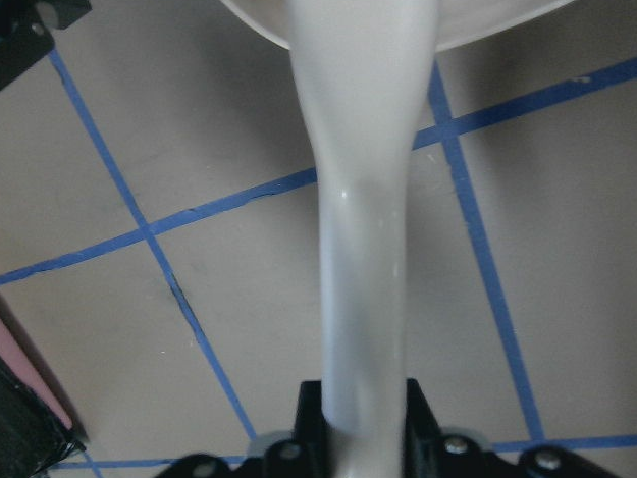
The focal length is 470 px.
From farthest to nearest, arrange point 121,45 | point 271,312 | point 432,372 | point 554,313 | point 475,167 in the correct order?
point 271,312 → point 432,372 → point 121,45 → point 554,313 → point 475,167

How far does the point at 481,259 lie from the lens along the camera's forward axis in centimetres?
29.4

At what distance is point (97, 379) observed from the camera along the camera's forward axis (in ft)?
1.552

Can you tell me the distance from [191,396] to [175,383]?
0.061 feet

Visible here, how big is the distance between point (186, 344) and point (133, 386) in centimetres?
9.5

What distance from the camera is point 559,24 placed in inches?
9.12

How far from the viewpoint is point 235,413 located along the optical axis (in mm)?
427

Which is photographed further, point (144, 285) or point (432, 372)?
point (144, 285)

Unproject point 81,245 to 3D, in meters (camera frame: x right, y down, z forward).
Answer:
(-0.201, 0.005, 0.402)

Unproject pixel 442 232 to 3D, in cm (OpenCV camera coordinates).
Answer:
(7.8, -0.4, 29.5)

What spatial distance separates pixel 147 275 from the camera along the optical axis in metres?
0.392

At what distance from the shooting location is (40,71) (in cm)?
34.3

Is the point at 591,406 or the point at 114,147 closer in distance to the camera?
the point at 591,406

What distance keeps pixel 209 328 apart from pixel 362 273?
29.7 cm

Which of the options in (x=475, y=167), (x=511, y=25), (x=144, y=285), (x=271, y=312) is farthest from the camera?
(x=144, y=285)

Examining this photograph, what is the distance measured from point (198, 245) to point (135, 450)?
0.283m

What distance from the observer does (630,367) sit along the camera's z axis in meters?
0.292

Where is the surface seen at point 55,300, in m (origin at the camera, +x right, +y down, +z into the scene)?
(-0.246, 0.057, 0.443)

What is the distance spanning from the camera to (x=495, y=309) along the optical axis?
0.305m

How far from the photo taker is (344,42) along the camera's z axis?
12.2 centimetres

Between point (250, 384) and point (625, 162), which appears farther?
point (250, 384)

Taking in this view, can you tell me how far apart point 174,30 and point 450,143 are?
0.607 feet

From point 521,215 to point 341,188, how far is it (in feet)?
0.616
